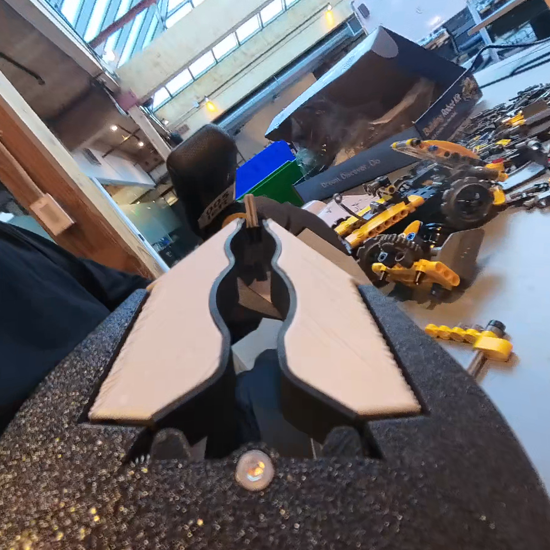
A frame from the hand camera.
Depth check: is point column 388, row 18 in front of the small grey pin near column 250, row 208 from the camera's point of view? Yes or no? No
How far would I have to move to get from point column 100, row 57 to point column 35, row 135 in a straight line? Approximately 5.0 meters
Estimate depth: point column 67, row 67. Approximately 4.2 meters
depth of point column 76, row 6 Approximately 4.5 meters
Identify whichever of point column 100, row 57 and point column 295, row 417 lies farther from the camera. Point column 100, row 57
